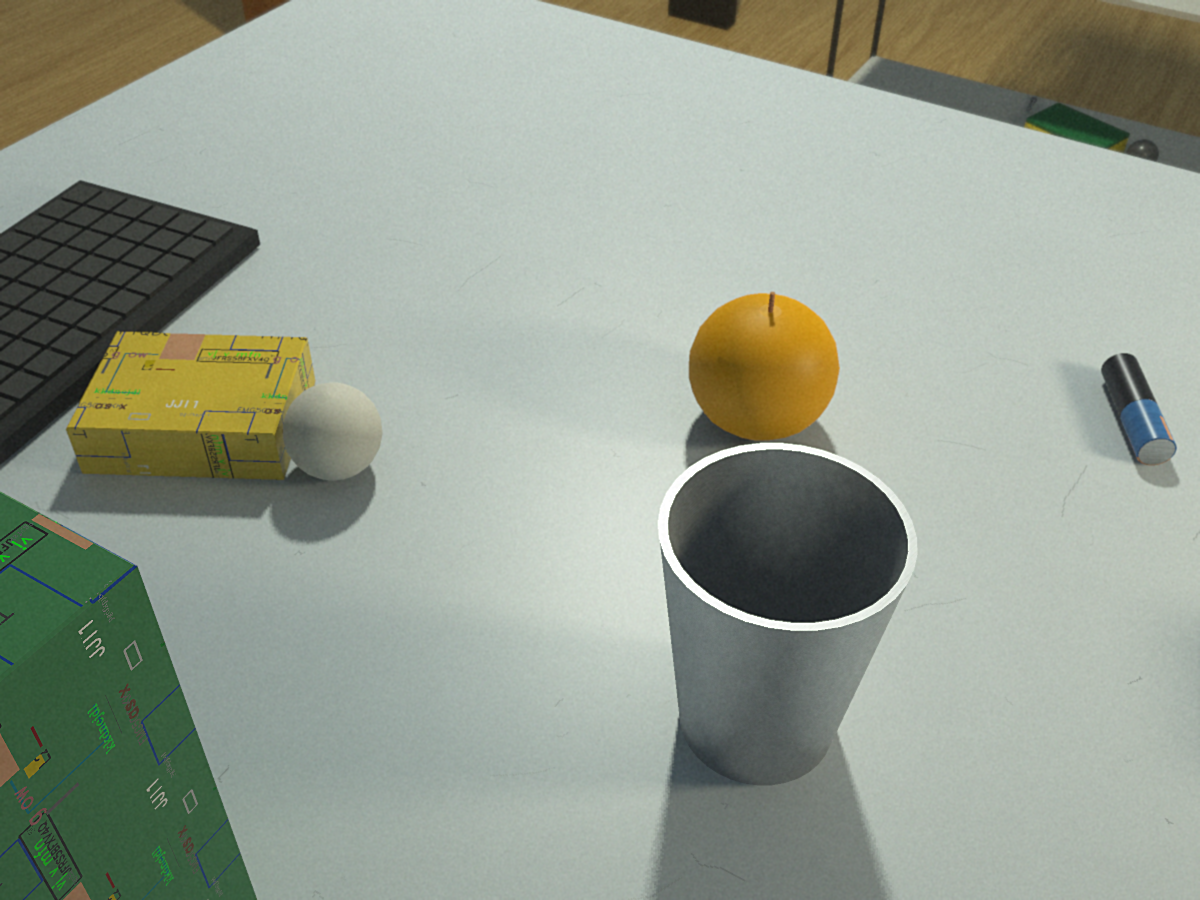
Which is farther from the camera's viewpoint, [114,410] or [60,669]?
[114,410]

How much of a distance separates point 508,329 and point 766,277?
0.154 metres

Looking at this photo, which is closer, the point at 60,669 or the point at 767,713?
the point at 60,669

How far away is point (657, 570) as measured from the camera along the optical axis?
1.779 feet

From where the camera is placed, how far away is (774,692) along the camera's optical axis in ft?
1.350

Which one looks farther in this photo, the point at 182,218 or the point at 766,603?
the point at 182,218

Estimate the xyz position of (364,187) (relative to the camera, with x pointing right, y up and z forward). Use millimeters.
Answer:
(-148, 164, 776)

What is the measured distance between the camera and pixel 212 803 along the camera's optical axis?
14.75 inches

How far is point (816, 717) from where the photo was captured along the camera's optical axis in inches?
16.90

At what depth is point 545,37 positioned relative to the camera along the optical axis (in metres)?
0.939

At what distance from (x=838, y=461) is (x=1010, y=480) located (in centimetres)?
18.5

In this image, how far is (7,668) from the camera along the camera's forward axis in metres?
0.282

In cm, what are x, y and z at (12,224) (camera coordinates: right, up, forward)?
(-35.1, 13.5, 74.0)

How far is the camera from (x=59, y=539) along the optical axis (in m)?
0.311

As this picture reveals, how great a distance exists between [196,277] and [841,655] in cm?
44.1

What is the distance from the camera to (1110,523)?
0.567 metres

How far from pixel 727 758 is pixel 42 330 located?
418mm

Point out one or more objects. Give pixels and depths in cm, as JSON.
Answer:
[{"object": "box", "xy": [191, 406], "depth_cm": 57.4}, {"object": "battery", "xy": [1138, 409], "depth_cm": 60.0}]
